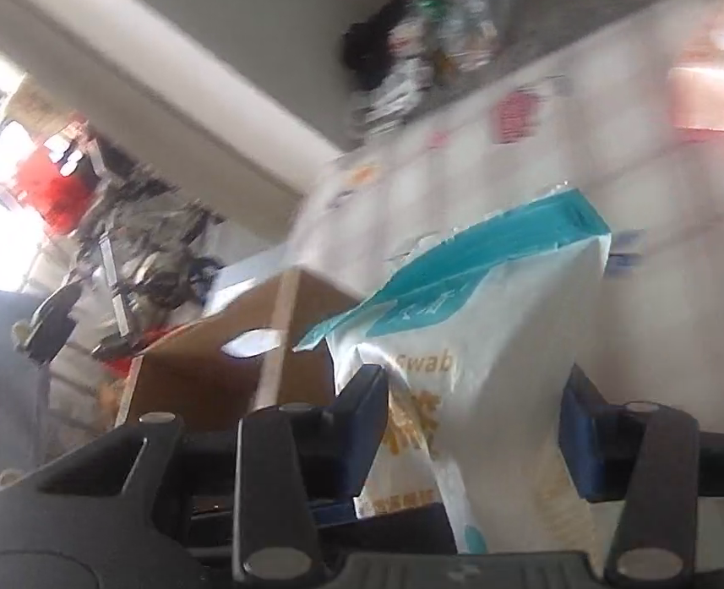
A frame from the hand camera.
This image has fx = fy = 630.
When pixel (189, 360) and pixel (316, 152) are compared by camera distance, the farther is pixel (316, 152).
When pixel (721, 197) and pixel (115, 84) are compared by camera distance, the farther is pixel (115, 84).
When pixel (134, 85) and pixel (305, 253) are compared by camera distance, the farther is pixel (134, 85).
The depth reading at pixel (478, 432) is 4.8 inches.
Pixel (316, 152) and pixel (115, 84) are 24.9 inches apart.
